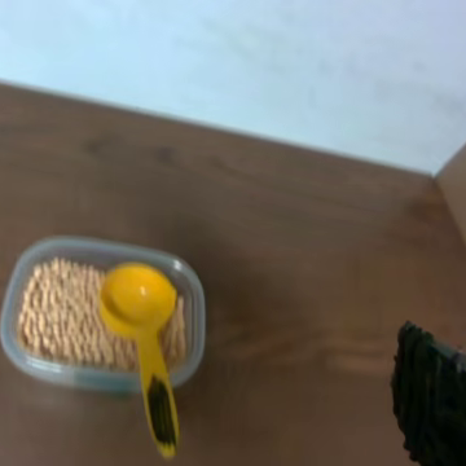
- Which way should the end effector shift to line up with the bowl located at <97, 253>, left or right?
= left
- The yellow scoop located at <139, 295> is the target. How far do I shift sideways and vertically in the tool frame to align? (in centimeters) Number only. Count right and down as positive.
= -3.2, 13.3
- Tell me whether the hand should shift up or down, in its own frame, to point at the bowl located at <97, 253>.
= down
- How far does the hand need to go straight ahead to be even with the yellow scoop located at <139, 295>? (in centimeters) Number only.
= 24.0
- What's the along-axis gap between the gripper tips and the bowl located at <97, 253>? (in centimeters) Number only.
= 25.5
